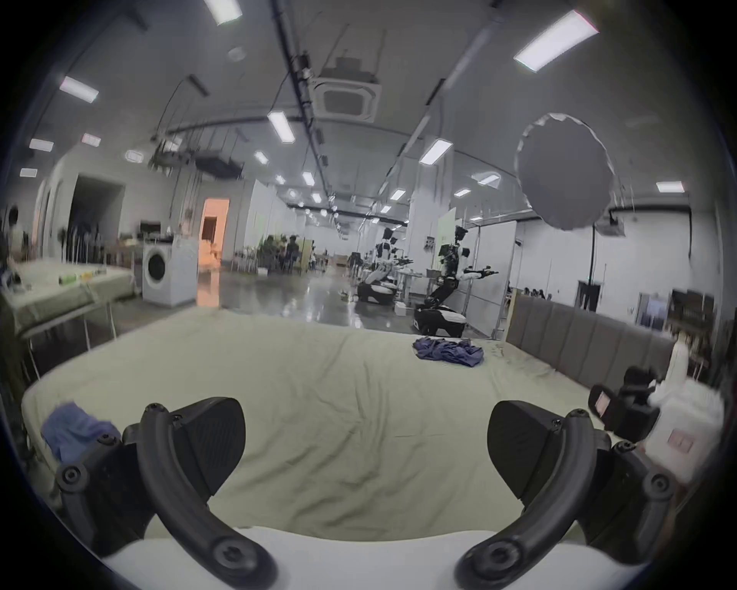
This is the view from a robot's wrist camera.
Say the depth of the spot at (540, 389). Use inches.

around 25.9 inches

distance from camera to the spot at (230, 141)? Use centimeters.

around 533.5 centimeters

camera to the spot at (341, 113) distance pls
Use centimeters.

around 278.6 centimeters

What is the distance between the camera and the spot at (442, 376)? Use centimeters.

around 74.3 centimeters

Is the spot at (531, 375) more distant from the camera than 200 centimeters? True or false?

false

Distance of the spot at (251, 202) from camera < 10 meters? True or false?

true

